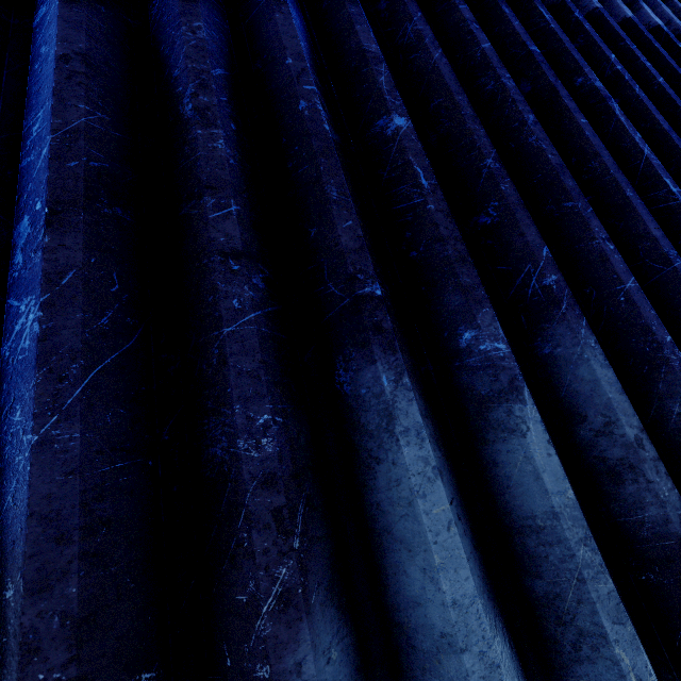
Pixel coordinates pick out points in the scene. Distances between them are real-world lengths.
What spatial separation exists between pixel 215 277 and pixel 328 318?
17.4 inches

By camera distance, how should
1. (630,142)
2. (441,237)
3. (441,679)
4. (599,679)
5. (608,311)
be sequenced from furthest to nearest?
(630,142), (608,311), (441,237), (599,679), (441,679)

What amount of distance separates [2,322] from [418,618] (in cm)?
158

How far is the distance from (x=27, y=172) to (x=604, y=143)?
3528mm

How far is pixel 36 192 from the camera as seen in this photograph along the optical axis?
1.19 metres

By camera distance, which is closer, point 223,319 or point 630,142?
point 223,319

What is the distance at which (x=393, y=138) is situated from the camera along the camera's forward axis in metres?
1.80

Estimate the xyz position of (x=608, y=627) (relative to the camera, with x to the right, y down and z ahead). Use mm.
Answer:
(840, 901, 1069)

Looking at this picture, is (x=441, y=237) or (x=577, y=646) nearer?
(x=577, y=646)

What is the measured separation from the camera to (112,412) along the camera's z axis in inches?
39.2

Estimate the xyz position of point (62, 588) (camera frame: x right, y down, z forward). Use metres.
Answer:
(-0.64, 0.57, 0.78)

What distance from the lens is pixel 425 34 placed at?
2.28 meters

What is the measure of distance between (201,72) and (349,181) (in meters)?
0.84

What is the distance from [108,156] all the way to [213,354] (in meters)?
0.93

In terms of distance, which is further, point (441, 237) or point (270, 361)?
point (441, 237)

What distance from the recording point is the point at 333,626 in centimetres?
95

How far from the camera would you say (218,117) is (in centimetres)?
149

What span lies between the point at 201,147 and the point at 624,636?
229 cm

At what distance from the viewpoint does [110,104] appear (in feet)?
4.75

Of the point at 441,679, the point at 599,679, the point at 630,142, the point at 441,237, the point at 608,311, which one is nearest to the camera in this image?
the point at 441,679

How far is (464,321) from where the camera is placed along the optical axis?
1445 mm

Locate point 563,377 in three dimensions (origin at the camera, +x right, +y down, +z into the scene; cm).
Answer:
(100, 17, 153)

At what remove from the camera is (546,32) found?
2949 millimetres
